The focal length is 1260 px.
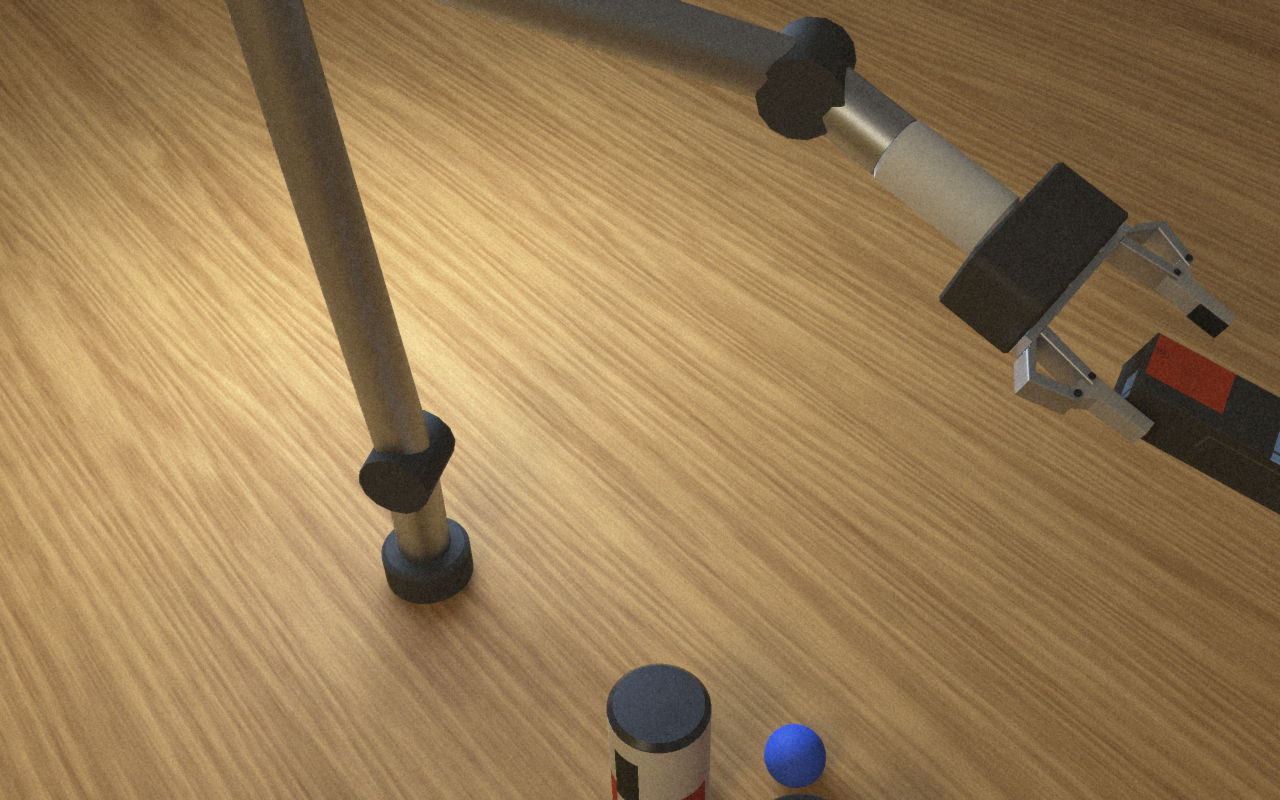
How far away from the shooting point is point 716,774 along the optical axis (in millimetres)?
886

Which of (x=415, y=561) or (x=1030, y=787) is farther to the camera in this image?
(x=415, y=561)

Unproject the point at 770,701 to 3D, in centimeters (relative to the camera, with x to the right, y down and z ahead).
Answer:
(9.7, 22.3, 93.0)

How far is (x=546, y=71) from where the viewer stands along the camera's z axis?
1678mm

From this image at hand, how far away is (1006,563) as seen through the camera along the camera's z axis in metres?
1.02

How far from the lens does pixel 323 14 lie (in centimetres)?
182.4

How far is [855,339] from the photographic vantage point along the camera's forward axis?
1243mm

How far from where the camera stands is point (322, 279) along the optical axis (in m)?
0.82

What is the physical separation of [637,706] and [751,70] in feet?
1.30

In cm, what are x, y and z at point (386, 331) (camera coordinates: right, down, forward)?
(-17.1, -4.6, 85.0)

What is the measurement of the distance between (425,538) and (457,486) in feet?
0.44

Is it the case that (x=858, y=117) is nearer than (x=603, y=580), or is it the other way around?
(x=858, y=117)

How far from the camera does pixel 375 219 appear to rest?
55.94 inches

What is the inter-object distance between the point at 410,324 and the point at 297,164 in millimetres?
524

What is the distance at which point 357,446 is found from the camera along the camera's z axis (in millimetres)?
1144

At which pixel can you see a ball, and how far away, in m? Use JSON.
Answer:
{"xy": [795, 756], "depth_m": 0.851}

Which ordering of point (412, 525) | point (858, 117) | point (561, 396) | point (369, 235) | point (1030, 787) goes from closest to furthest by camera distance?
point (858, 117), point (369, 235), point (1030, 787), point (412, 525), point (561, 396)

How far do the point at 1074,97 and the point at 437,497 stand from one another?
3.457 ft
